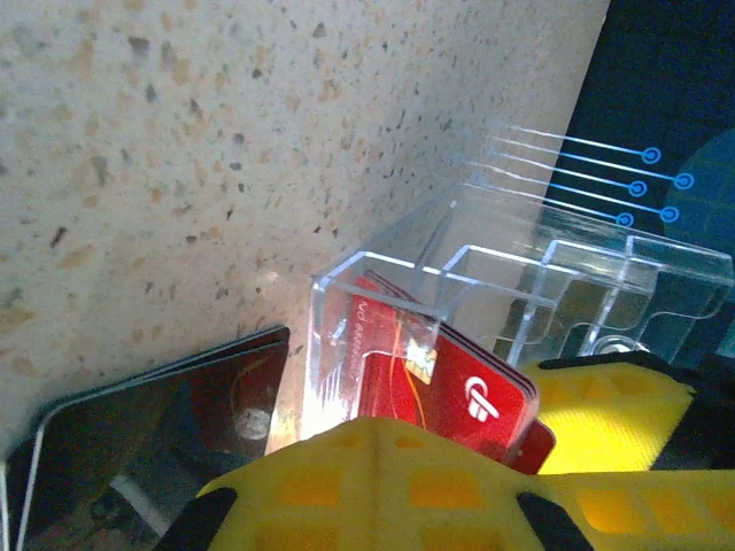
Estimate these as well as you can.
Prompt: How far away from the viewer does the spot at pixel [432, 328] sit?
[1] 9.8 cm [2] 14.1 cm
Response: [1]

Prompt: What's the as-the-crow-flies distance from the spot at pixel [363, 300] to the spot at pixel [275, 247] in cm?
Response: 2.4 cm

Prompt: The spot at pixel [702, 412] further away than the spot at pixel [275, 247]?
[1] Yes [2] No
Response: [1]

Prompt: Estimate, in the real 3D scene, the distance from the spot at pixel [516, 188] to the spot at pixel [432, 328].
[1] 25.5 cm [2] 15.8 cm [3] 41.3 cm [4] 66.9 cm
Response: [1]

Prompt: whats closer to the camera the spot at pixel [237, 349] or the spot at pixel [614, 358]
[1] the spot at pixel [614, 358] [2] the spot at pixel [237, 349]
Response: [2]

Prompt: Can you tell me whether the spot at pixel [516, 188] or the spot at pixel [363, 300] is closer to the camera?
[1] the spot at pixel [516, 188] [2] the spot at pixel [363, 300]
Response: [2]

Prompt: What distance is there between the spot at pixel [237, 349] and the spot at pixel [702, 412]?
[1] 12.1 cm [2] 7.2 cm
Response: [1]

